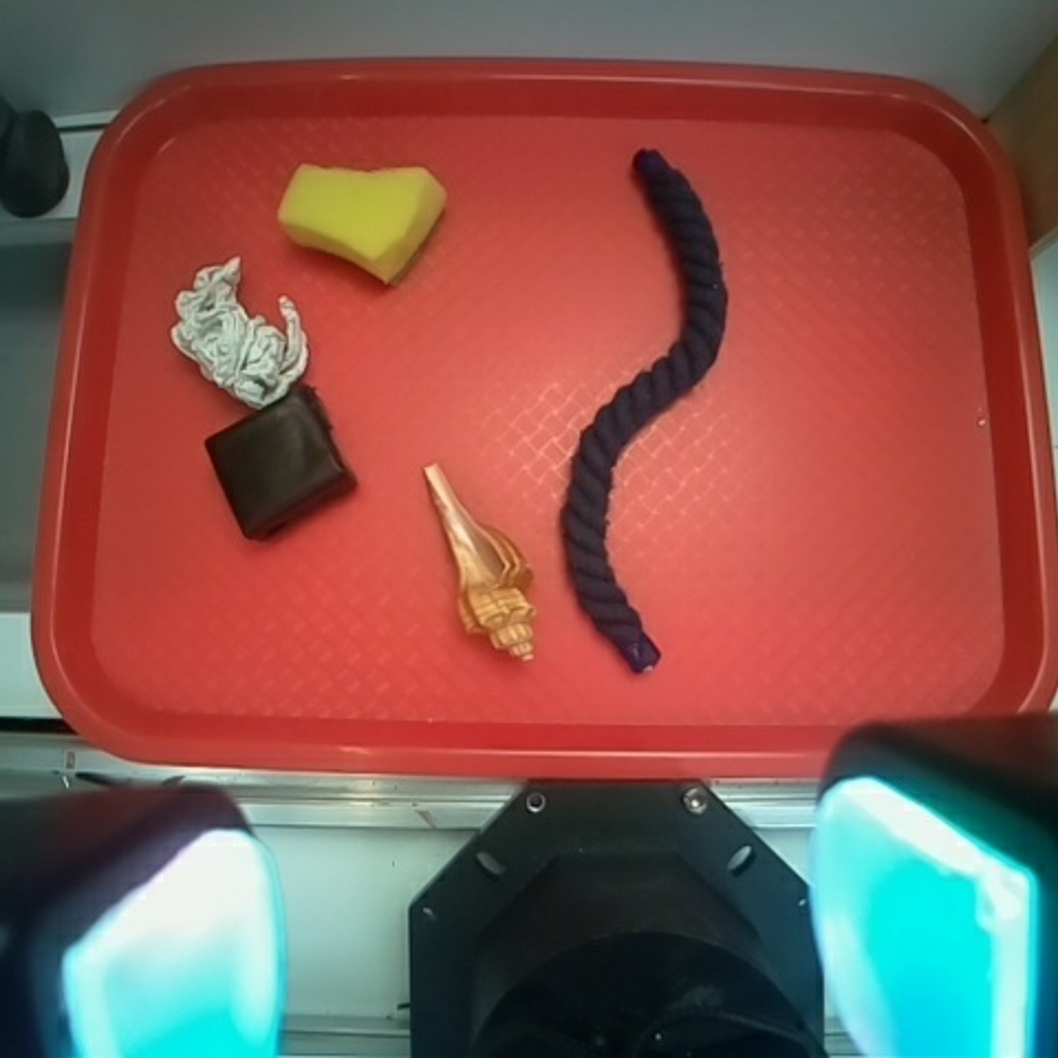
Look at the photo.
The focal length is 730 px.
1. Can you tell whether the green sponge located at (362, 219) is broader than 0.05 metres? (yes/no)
No.
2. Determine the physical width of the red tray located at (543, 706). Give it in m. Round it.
0.41 metres.
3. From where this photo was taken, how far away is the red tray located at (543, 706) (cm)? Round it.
29 centimetres.
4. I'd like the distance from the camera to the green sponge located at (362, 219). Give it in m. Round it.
0.28 metres.
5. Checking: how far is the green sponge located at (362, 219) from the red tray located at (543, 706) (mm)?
206 millimetres.
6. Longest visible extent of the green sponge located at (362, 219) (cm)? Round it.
6 centimetres.
